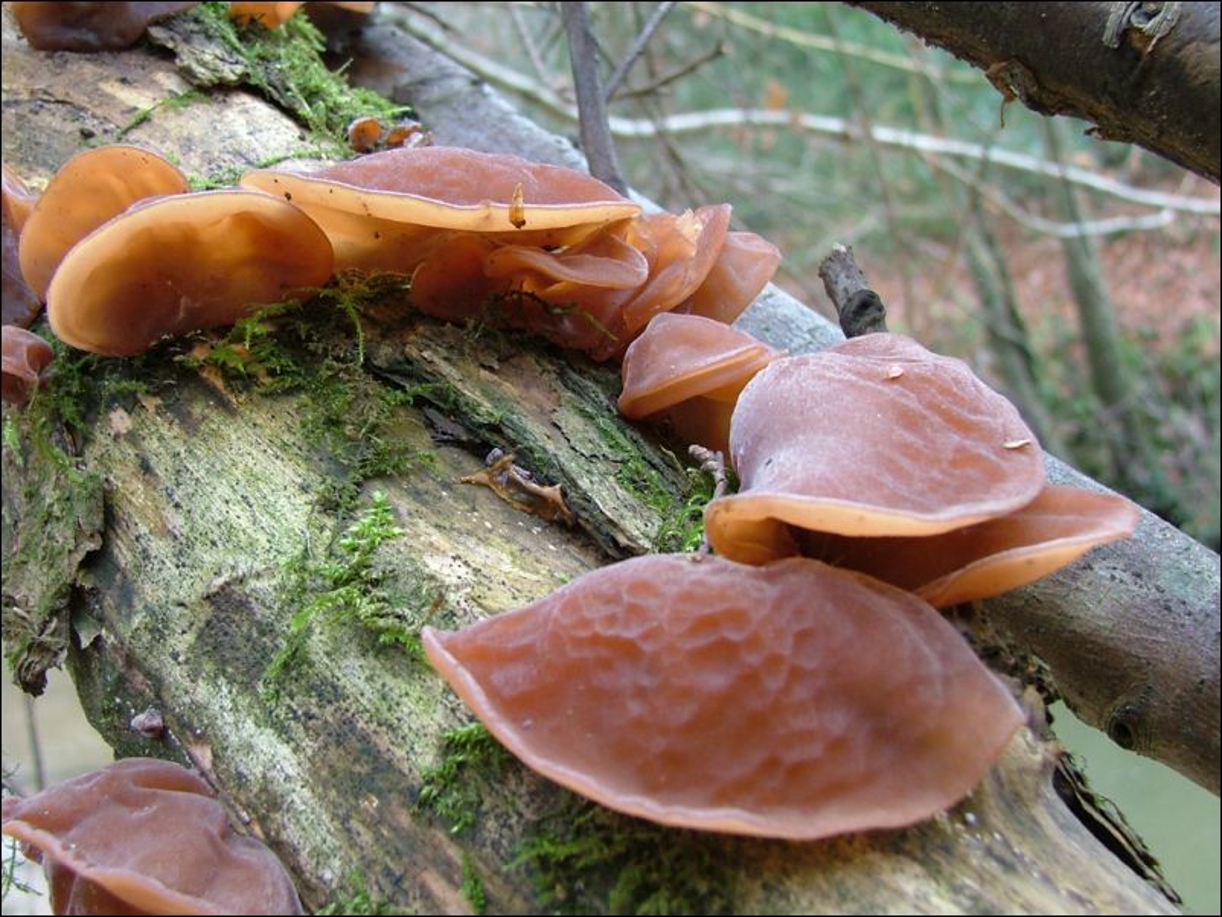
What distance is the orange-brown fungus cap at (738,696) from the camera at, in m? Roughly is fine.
0.17
